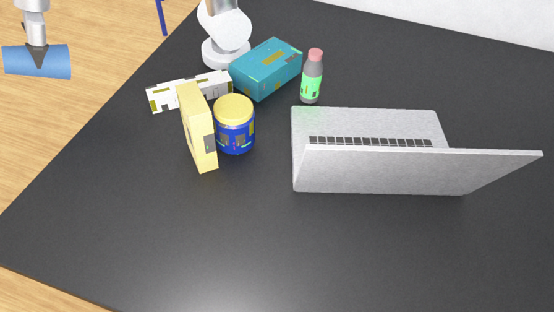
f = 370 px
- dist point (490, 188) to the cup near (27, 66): 36.5 inches
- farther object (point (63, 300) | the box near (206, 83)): point (63, 300)
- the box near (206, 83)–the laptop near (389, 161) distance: 18.4 inches
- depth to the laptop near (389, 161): 21.5 inches
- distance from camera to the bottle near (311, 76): 31.6 inches
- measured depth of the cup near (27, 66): 27.1 inches
